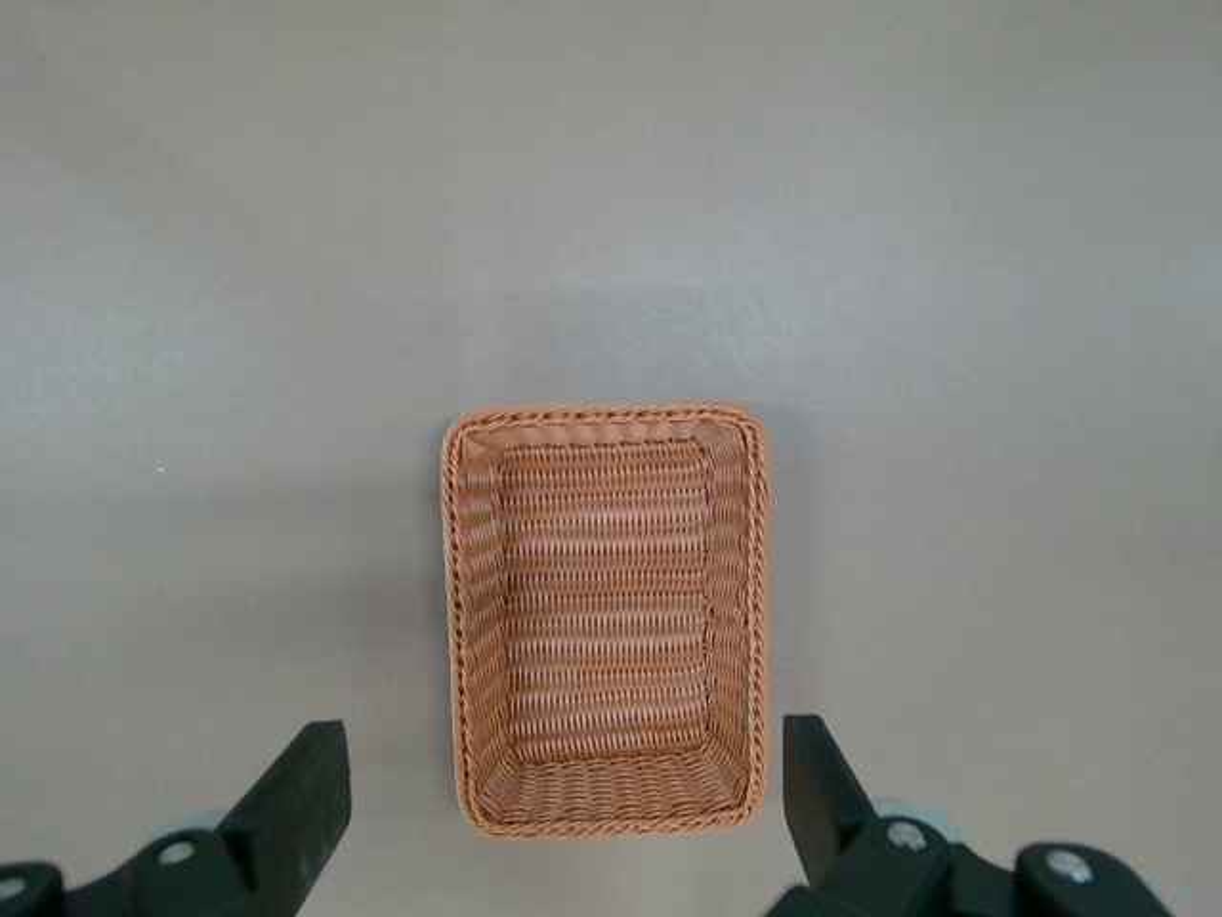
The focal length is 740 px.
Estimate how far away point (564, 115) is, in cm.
58.8
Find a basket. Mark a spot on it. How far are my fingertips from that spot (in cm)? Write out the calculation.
Where the fingertips would meet: at (566, 730), depth ~ 16.4 cm
Basket: at (608, 524), depth ~ 61.8 cm
Ahead = object depth - fingertip depth = 61.8 - 16.4 = 45.4 cm
Right of the fingertips ~ 0.5 cm
Down from the fingertips ~ -0.7 cm
Distance = sqrt(ahead**2 + right**2 + down**2) = sqrt(45.4**2 + 0.5**2 + (-0.7)**2) = 45.4 cm
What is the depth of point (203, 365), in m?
0.602
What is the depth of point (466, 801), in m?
0.586
